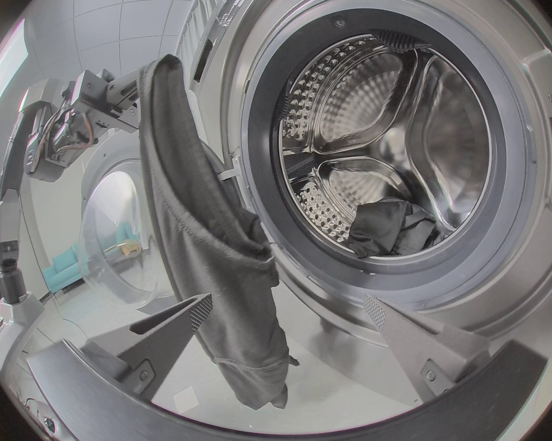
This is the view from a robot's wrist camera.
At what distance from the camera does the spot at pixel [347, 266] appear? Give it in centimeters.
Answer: It's 23.9 cm away.
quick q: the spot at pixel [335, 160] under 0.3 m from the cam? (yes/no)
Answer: no
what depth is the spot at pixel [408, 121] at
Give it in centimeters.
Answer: It's 24.6 cm away.
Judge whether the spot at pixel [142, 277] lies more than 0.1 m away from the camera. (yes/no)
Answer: yes
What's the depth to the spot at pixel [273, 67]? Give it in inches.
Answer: About 5.9 in from the camera.
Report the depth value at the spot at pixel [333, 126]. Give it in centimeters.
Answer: The depth is 41.0 cm.
